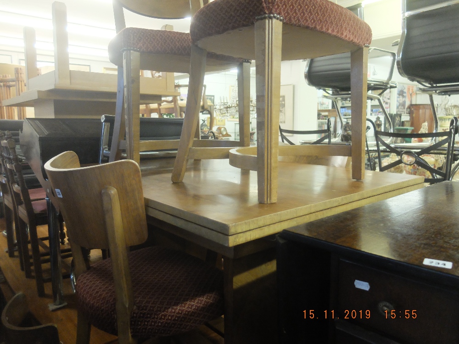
[request] Please verify whether the lens is less than 60 cm from the chair leg @ 267,105.
[reply] No
[request] The numbered lot tag @ 438,263 is how far from the camera in cm?
[reply] 82.2 cm
[request] I'd like the distance from the camera to the spot at 190,291. Answer in cm.
[reply] 114.2 cm
[request] The spot at 153,49 is how far from the camera in cm?
[reply] 152.4 cm
[request] How far is the spot at 243,281 from where the picture was taken in cm?
[reply] 115.5 cm
[request] Tell me how far into the scene the spot at 108,203 sits, measured from the camera. Answer in cm.
[reply] 102.7 cm
[request] Can you estimate how far the chair leg @ 267,105 is from the numbered lot tag @ 438,263 in cm?
[reply] 51.6 cm
